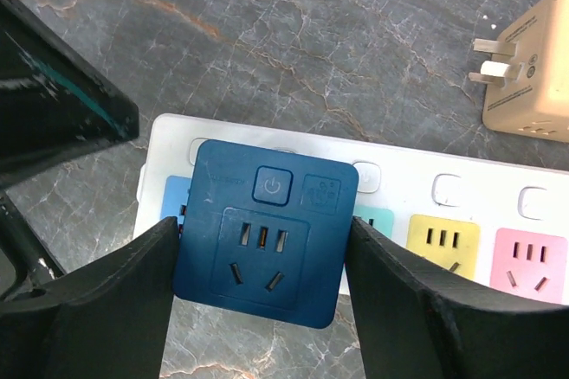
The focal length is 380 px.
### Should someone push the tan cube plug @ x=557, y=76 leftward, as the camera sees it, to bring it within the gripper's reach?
Yes

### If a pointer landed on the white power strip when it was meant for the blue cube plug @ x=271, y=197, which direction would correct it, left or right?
Left

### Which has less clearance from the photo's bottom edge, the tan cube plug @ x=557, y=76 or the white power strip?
The white power strip

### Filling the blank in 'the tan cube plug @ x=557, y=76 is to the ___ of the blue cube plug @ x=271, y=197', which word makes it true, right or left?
Right

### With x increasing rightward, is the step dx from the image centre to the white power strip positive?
Yes

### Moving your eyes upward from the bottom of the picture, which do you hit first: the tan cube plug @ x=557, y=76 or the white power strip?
The white power strip

